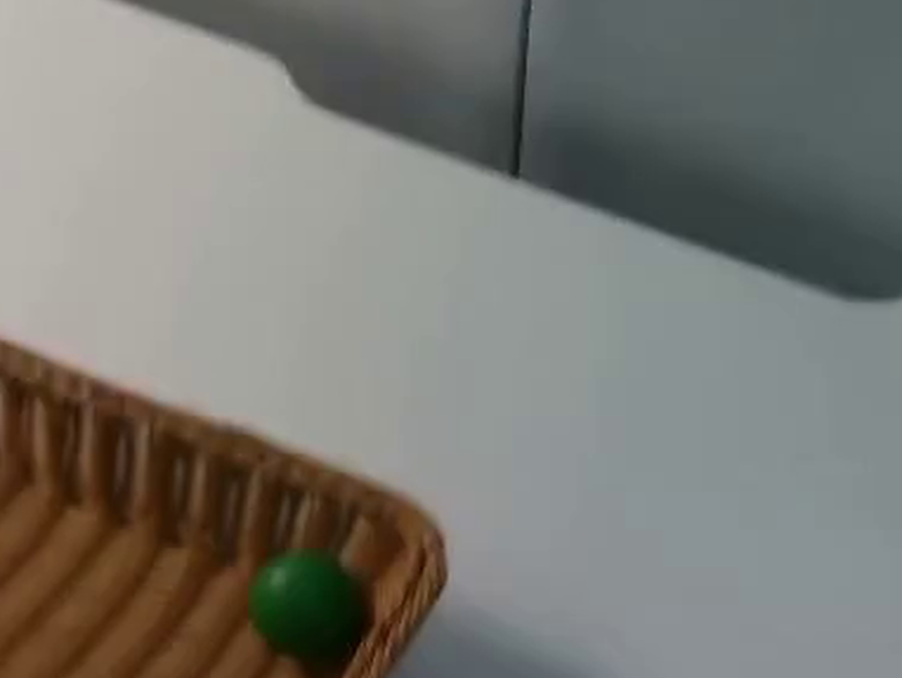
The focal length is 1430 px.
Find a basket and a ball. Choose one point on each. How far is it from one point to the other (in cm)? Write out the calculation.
Basket: pixel (171, 426), depth: about 59.3 cm
Ball: pixel (305, 603), depth: about 57.1 cm
Gap across the image: about 9.2 cm
Depth gap = 59.3 - 57.1 = 2.2 cm
Distance = sqrt(gap across the image^2 + depth gap^2) = sqrt(9.2^2 + 2.2^2) = 9.5 cm
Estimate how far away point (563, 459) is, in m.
0.700
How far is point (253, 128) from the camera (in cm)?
82.1
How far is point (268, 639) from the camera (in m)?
0.583
